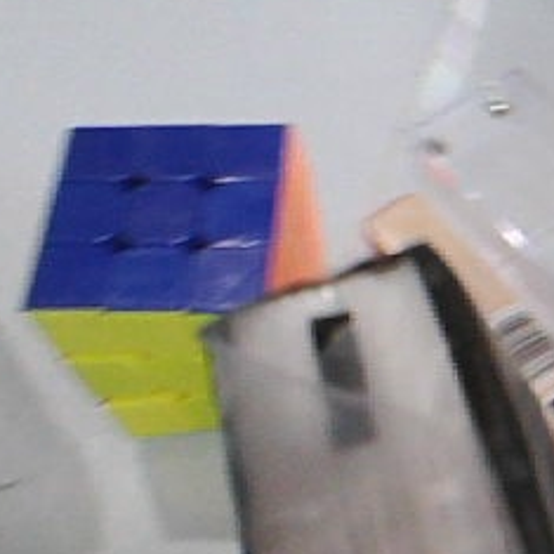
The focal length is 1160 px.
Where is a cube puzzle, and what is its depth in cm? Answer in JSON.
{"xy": [177, 225], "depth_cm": 41.9}
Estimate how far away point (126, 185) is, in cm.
43.3
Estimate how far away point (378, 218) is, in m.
0.417
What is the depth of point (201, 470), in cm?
47.0
